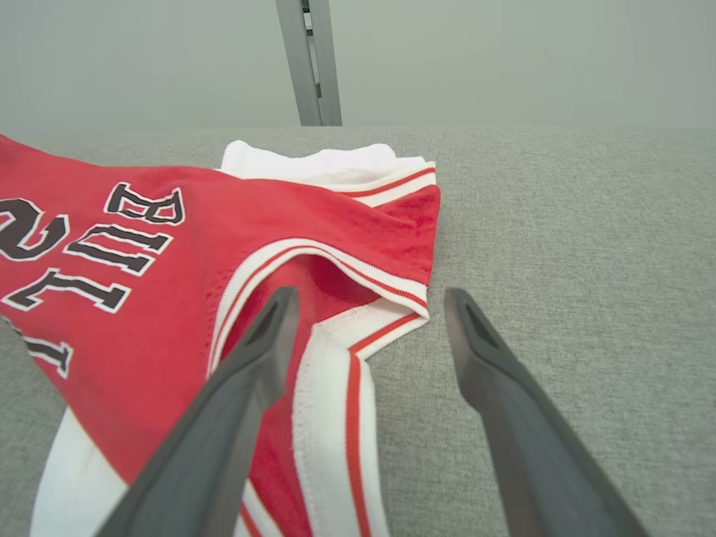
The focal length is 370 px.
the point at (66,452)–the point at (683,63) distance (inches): 31
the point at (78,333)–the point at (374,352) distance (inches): 5
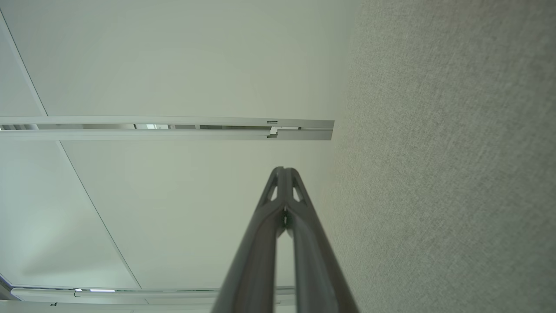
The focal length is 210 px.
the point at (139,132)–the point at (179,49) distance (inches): 8
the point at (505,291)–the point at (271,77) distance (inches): 16
